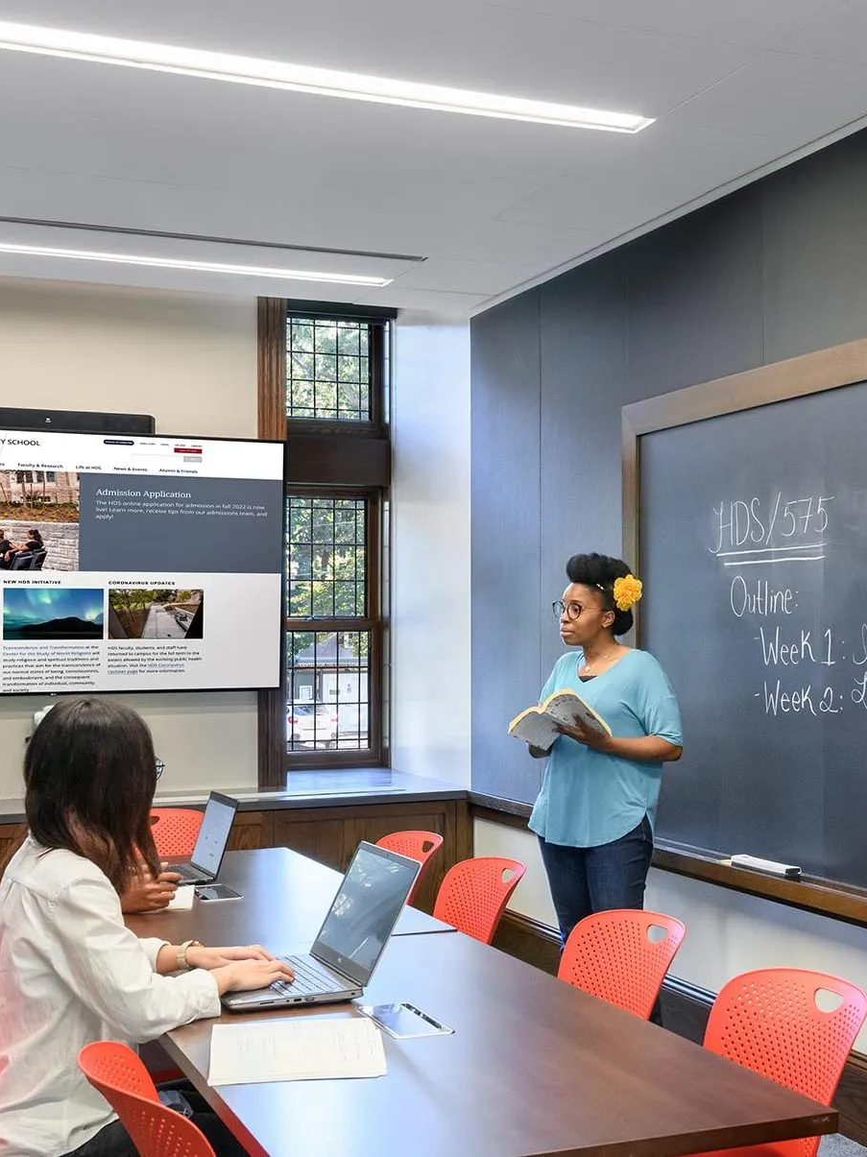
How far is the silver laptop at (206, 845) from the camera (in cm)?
439.5
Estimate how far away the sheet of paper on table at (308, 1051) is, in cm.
245.3
